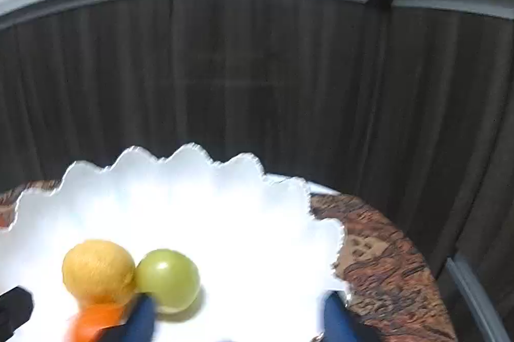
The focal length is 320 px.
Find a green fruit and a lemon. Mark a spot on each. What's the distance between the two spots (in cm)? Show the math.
Green fruit: pixel (169, 275), depth ≈ 20.9 cm
Lemon: pixel (98, 271), depth ≈ 19.9 cm
Gap across the image ≈ 4.9 cm
Depth gap = 20.9 − 19.9 = 1.0 cm
Distance = √(gap across the image² + depth gap²) = √(4.9² + 1.0²) = 5.0 cm
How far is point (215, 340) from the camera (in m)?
0.211
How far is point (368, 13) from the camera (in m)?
0.514
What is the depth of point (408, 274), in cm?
26.6
